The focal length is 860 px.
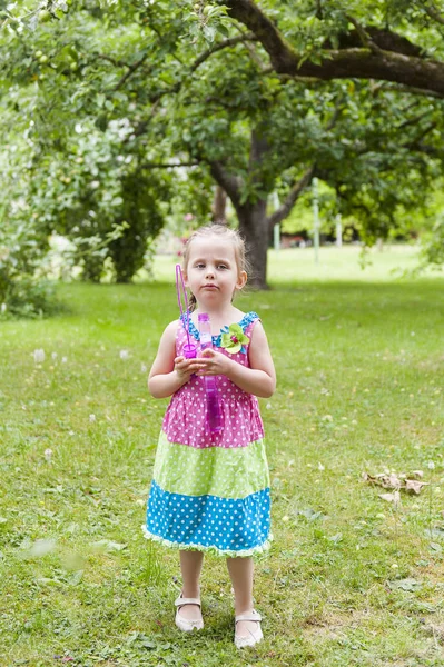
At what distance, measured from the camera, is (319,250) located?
47750 mm

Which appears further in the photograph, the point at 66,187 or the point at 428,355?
the point at 66,187

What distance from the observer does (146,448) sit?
5.32 metres

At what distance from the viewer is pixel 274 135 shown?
12953 mm

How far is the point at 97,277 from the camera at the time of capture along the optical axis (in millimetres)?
19422

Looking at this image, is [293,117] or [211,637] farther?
[293,117]

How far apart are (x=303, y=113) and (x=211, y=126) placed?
188 centimetres

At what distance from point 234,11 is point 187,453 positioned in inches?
219

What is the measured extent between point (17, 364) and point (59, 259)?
5577 millimetres

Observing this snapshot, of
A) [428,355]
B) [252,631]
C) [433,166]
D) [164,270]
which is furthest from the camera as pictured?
[164,270]

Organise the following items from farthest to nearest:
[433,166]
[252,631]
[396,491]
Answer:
[433,166], [396,491], [252,631]

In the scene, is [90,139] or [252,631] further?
[90,139]

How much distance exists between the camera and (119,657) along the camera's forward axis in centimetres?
294

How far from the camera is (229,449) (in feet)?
9.83

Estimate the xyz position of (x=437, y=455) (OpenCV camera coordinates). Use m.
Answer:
(1.32, 0.75, 5.25)

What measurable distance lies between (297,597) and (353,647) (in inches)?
17.3

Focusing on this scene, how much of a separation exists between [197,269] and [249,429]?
1.99 feet

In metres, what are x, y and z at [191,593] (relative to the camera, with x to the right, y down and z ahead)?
(-0.11, 0.97, 3.21)

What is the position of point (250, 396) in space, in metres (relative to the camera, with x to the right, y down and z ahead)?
(0.11, 0.23, 3.13)

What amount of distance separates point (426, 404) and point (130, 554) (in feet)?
11.4

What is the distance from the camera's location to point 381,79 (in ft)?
30.3

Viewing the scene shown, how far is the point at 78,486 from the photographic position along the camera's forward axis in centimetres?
463

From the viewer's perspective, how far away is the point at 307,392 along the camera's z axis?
702 cm
